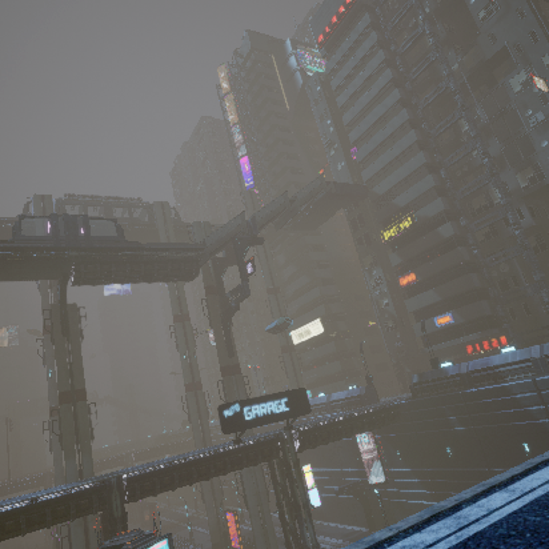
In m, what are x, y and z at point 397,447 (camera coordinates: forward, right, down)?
(41.83, 11.81, 16.71)

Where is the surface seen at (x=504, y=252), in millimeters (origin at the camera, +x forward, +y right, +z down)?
(43760, 22571, -2163)

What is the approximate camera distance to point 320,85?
66.2m

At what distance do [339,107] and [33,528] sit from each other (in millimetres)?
57940

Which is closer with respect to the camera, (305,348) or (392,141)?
(392,141)

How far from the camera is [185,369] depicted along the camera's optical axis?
53.1 m

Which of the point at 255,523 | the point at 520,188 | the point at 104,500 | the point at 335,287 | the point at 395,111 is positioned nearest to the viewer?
the point at 104,500

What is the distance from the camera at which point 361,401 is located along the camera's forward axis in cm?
4592

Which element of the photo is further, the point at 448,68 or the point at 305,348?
the point at 305,348

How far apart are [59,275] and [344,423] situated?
28.4 m

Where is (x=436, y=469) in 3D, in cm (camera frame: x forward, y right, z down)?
(3812, 1410, 1714)

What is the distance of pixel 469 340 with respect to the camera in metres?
45.7

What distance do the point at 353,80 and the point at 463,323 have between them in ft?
113

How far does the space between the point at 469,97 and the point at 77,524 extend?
58.3 metres

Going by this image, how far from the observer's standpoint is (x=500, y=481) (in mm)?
6542

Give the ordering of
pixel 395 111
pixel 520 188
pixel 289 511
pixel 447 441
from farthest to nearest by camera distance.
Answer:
pixel 395 111 → pixel 520 188 → pixel 447 441 → pixel 289 511

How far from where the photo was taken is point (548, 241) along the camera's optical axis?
1719 inches

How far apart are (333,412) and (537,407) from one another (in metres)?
22.8

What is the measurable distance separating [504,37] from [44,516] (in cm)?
5690

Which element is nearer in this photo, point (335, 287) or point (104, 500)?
point (104, 500)

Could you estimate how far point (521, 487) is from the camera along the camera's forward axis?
241 inches

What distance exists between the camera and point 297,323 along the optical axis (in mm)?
73510

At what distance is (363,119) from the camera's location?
2269 inches
